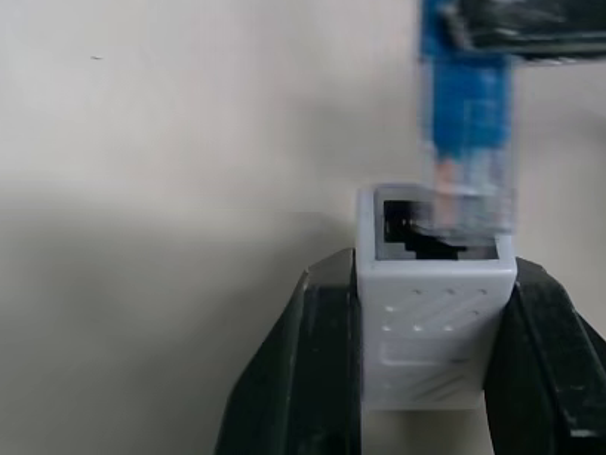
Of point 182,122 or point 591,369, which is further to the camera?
point 182,122

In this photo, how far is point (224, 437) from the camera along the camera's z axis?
63mm

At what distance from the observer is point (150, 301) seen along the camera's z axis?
0.341ft

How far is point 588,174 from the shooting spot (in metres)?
0.120

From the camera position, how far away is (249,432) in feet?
0.206

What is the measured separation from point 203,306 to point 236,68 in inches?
2.20

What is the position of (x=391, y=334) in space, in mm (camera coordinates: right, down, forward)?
(12, 15, 80)

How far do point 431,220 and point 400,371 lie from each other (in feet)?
0.088

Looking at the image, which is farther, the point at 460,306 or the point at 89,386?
the point at 89,386

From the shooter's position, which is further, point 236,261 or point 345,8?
point 345,8

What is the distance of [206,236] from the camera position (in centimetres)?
11.1

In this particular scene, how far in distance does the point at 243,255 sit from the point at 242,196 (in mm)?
13

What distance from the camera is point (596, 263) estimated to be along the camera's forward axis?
0.356ft

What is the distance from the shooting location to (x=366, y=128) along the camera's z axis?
0.407ft

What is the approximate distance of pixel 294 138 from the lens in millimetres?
122

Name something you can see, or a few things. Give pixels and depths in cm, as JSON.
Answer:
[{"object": "white coupler", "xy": [431, 319], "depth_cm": 7.7}]

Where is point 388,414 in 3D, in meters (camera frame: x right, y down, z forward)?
(0.014, 0.030, 0.092)

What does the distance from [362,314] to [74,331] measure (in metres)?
0.052
